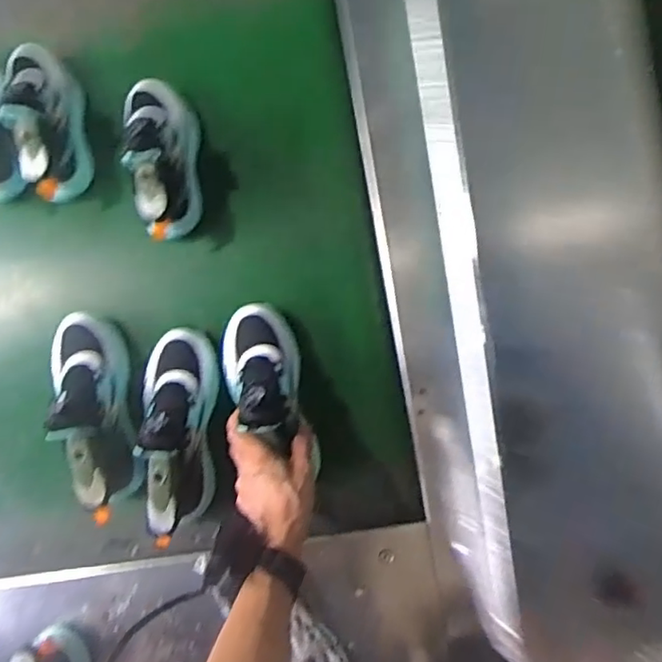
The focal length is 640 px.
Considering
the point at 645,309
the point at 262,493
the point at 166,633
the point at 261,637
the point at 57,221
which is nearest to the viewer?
the point at 645,309

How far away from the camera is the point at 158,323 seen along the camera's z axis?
846mm

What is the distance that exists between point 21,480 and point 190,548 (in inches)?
9.00

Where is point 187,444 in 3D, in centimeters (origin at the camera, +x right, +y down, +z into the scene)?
(-16.3, 12.9, 72.5)

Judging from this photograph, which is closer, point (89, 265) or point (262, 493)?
point (262, 493)

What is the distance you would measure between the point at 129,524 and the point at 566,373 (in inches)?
30.18

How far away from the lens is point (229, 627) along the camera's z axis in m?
0.555

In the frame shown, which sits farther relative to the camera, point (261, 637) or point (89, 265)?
point (89, 265)

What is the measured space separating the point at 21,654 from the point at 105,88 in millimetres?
672

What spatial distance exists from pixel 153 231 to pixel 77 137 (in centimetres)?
18.3

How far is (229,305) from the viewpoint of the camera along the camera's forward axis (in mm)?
837

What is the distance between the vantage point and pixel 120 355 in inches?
30.94

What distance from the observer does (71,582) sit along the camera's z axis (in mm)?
795

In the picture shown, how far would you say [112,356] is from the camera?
0.771m

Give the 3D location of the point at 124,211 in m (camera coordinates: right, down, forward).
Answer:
(-0.267, -0.154, 0.824)

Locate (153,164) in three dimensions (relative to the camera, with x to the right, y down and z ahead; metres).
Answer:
(-0.203, -0.191, 0.732)

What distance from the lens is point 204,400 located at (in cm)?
76.3

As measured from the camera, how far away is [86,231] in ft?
2.742

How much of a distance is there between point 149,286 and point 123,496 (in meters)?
0.268

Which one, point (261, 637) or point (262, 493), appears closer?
point (261, 637)

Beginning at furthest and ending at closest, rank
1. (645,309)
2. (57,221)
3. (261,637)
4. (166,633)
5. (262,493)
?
(57,221) → (166,633) → (262,493) → (261,637) → (645,309)

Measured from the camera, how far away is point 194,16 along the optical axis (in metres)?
0.840

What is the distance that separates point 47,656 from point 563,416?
0.787 meters
